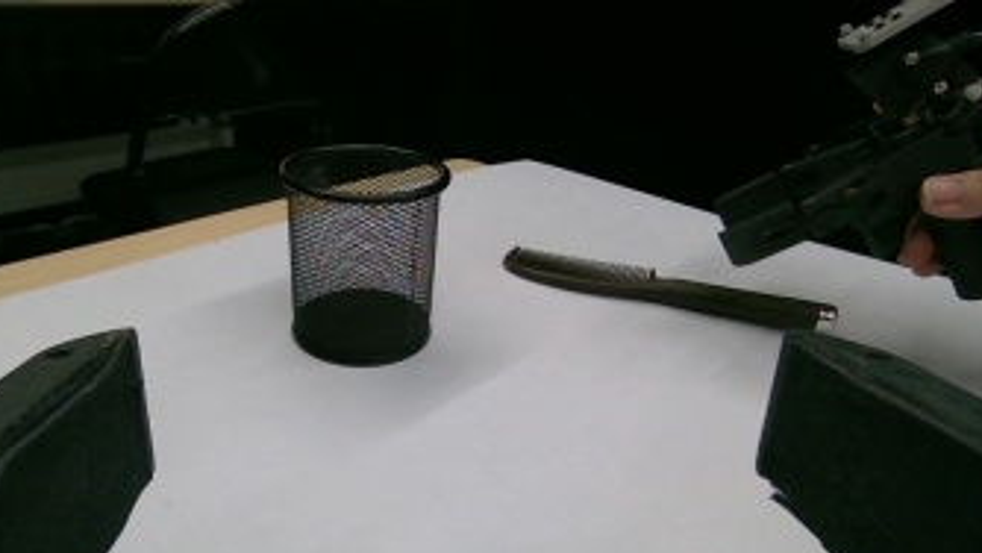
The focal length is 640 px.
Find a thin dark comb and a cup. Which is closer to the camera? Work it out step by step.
Thin dark comb: at (615, 280), depth ≈ 44.0 cm
Cup: at (360, 230), depth ≈ 31.2 cm
Compare the depths: 31.2 < 44.0
Answer: cup
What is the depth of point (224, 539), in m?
0.249
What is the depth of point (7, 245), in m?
1.881
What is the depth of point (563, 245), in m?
0.518
